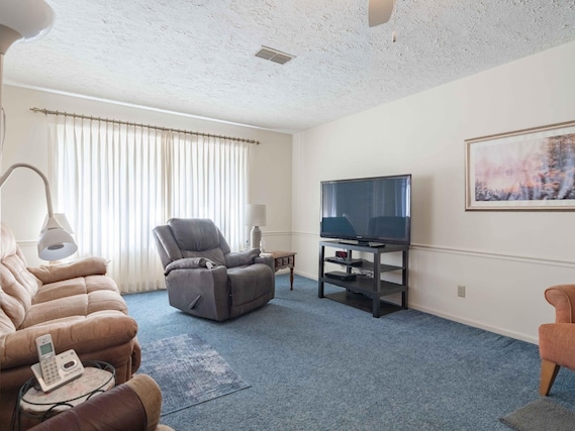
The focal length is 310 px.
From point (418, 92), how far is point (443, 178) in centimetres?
103

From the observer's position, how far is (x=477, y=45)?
98.2 inches

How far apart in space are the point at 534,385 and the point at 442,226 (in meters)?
1.62

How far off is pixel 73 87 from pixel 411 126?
3861mm

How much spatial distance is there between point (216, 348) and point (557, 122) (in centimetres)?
334

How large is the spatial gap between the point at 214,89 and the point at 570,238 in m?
3.58

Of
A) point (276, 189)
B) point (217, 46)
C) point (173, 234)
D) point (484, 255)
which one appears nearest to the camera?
point (217, 46)

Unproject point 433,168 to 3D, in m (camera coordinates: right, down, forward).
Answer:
(1.59, -0.52, 3.39)

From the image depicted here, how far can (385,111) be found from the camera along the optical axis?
3875 mm

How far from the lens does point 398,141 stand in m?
3.73

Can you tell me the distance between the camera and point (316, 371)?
2.17 m

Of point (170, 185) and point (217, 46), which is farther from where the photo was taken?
point (170, 185)

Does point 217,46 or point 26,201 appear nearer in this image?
point 217,46

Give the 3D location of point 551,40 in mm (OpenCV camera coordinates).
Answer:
(2058, -1365, 2432)

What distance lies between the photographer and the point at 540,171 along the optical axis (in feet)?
8.65

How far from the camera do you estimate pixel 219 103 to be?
3865mm

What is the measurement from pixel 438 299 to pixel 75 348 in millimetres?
3262

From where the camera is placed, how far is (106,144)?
12.5ft

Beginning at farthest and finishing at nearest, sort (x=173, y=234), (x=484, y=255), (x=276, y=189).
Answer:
(x=276, y=189), (x=173, y=234), (x=484, y=255)

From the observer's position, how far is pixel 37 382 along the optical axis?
1.18m

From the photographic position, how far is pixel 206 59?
269 centimetres

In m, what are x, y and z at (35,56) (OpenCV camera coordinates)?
(-2.23, -1.41, 2.66)

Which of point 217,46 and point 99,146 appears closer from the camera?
point 217,46
